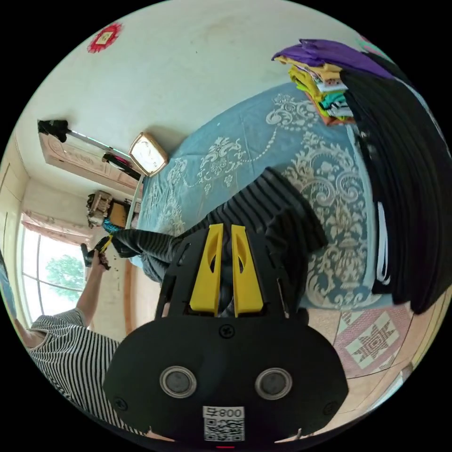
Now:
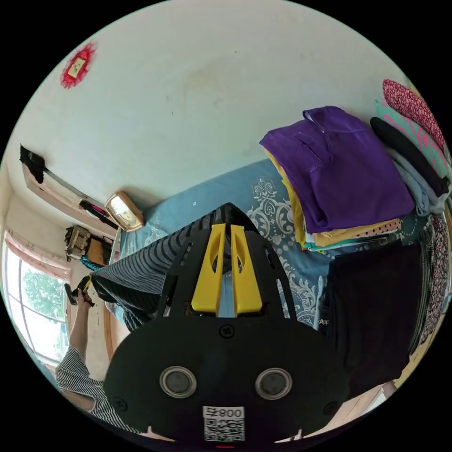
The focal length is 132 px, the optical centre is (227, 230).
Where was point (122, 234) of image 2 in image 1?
[145, 180]
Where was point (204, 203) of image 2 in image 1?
[228, 121]
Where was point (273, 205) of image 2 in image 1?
[293, 105]
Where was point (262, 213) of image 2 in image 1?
[283, 111]
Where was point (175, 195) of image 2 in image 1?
[199, 128]
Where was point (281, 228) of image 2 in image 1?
[303, 115]
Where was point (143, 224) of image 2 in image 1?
[167, 162]
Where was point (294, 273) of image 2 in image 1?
[325, 140]
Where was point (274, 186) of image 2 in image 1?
[292, 95]
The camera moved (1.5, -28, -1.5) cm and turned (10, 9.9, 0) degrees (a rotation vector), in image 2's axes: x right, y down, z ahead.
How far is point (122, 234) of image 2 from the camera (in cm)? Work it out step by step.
Match in image 1: (145, 180)
Lens distortion: too large to triangulate
Estimated depth ≈ 86.9 cm
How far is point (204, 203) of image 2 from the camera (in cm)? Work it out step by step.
Match in image 1: (228, 121)
Lens distortion: too large to triangulate
Estimated depth ≈ 55.1 cm
